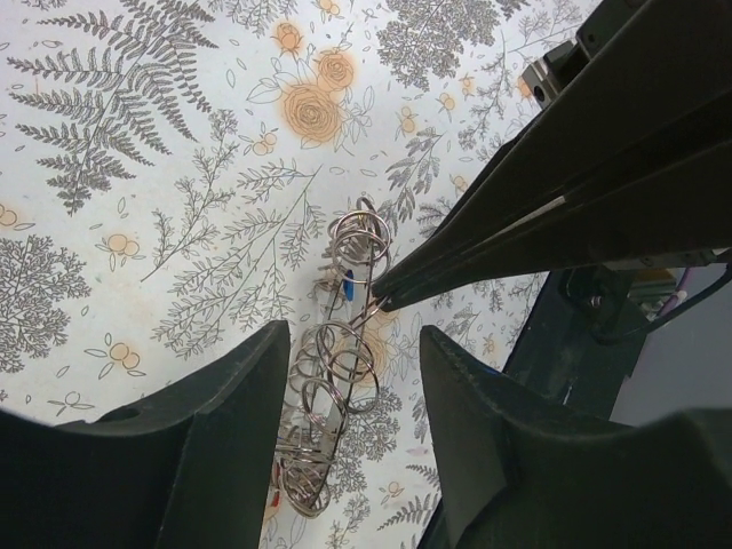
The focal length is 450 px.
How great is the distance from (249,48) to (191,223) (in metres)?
0.13

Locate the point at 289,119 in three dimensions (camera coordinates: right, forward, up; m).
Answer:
(-0.046, 0.305, 0.108)

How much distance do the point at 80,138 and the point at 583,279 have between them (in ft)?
1.30

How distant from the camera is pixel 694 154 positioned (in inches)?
3.30

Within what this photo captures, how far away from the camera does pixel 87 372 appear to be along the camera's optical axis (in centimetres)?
23.8

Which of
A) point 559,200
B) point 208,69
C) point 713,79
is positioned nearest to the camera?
point 713,79

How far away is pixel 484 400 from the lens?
83 millimetres

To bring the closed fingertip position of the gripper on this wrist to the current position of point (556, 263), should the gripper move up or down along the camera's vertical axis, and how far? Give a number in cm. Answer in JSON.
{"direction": "up", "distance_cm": 2.2}

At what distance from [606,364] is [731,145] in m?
0.38

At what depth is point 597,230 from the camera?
10.6cm

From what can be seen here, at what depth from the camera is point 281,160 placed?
299 mm

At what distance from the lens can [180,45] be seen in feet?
0.92

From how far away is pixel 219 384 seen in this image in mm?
91

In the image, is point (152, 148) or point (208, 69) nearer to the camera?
point (152, 148)

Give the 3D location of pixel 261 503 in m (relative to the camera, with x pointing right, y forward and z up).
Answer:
(-0.023, 0.107, -0.054)

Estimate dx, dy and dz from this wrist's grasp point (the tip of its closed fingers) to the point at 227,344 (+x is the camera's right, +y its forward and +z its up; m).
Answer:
(-0.077, 0.120, -0.022)

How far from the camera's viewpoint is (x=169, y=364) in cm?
25.5

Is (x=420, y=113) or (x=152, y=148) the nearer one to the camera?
(x=152, y=148)

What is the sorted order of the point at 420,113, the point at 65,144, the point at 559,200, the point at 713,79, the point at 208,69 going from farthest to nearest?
the point at 420,113
the point at 208,69
the point at 65,144
the point at 559,200
the point at 713,79

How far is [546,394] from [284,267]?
0.792 feet

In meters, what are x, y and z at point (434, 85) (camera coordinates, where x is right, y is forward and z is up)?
(0.062, 0.362, 0.157)

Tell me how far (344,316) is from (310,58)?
0.604 ft

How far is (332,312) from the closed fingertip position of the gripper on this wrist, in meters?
0.15

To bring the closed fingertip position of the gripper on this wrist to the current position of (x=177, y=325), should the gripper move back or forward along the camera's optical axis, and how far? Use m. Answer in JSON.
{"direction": "forward", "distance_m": 0.110}

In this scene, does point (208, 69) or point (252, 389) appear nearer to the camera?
point (252, 389)

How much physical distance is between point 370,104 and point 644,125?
26.9 cm

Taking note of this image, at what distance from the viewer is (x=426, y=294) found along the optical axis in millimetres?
146
